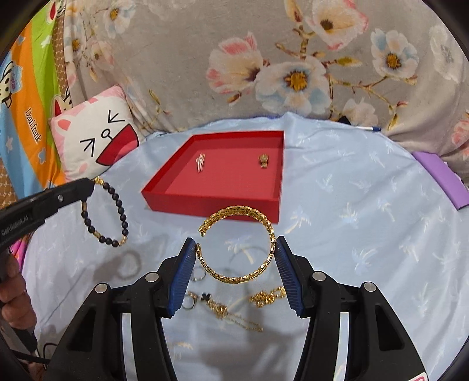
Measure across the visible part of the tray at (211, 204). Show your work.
True size ~ 25.0 cm
Edges: (161, 166), (282, 177)
Size in the image = sqrt((282 - 161)**2 + (177 - 166)**2) = 121 px
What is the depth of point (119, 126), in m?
0.523
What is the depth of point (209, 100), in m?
0.527
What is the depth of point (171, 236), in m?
0.274
